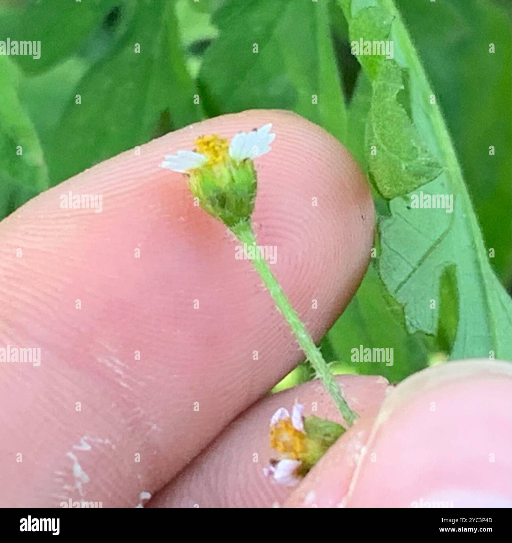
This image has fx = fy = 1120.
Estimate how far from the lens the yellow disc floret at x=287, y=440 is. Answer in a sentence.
The yellow disc floret at x=287, y=440 sits about 6.2 cm away.

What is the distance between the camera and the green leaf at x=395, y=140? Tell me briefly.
6.7 cm from the camera.

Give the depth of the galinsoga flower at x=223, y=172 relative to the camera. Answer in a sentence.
It's about 6.3 cm away.

